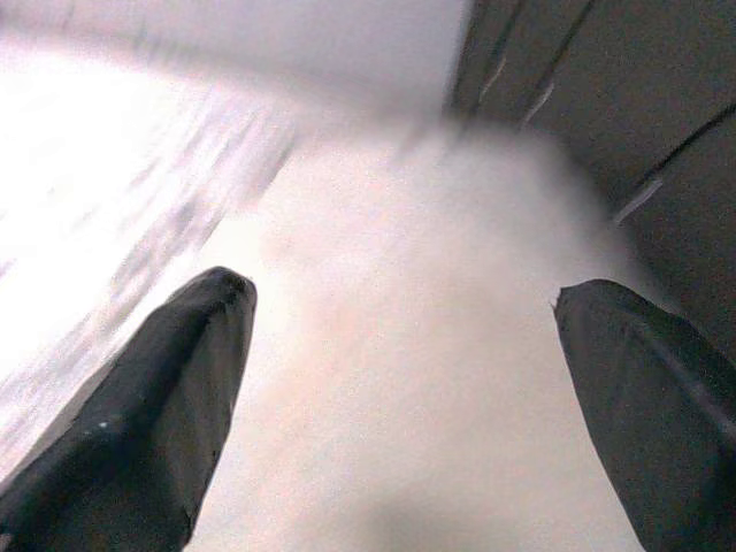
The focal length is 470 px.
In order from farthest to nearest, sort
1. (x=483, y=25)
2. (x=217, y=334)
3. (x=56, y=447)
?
(x=483, y=25) > (x=217, y=334) > (x=56, y=447)

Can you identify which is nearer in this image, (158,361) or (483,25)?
(158,361)

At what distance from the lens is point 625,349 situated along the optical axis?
76mm

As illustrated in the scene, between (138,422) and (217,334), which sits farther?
(217,334)

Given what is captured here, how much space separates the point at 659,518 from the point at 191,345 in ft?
0.238

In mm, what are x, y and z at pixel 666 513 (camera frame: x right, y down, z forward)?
(42, 34, 67)

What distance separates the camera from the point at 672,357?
6.7cm

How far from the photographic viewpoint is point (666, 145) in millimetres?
335

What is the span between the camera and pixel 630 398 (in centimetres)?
7.4

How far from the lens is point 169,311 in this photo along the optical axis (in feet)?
0.244

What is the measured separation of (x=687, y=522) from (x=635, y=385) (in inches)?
0.73

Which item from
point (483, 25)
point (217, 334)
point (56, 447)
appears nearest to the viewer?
point (56, 447)

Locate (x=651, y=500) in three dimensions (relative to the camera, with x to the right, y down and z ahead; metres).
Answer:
(0.042, 0.034, 0.070)

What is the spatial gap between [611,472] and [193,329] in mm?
74

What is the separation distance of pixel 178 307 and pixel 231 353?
0.59 inches

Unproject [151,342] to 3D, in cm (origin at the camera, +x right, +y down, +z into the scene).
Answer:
(-3.1, 1.0, 6.7)

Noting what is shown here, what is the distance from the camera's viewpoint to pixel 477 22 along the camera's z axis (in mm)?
889

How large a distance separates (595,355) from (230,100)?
0.884m

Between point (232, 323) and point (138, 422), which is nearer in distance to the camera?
point (138, 422)

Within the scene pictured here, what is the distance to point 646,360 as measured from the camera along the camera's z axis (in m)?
0.070

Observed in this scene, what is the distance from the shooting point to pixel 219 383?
7.9 centimetres

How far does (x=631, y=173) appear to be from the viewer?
36.5cm

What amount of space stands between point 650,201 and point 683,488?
0.328m
